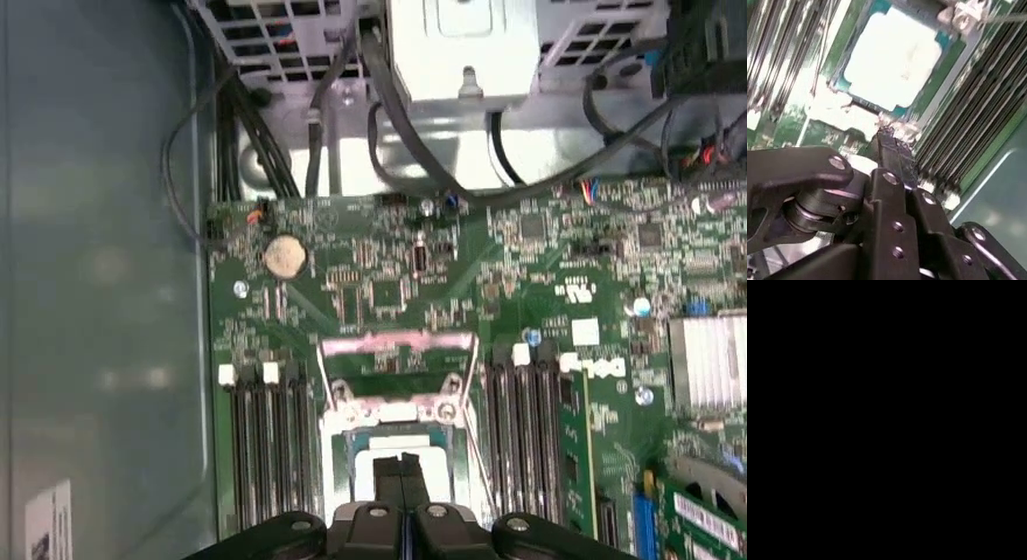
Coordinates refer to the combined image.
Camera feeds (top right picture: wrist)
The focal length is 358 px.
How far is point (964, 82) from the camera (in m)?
0.205
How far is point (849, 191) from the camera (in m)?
0.112
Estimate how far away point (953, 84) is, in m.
0.205
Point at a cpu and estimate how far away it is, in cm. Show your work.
Location: (890, 53)
Endpoints: (869, 100), (914, 20)
Span in pixels = √((914 - 869)² + (100 - 20)²) = 92 px
Physical span ≈ 4.8 cm
Distance = focal length × physical span / span in pixels = 358 × 4.8 / 92 = 18.7 cm
